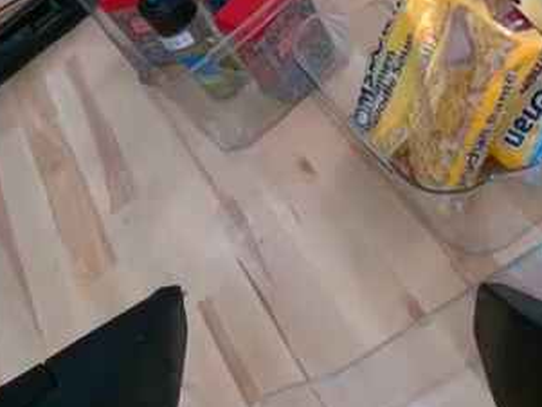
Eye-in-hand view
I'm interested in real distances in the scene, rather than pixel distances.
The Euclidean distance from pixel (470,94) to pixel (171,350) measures 269 mm.
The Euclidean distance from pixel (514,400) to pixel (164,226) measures 408 mm.
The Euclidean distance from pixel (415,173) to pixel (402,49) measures 77 mm.
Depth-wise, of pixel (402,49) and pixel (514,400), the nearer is pixel (514,400).
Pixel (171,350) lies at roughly 97 mm from the camera.
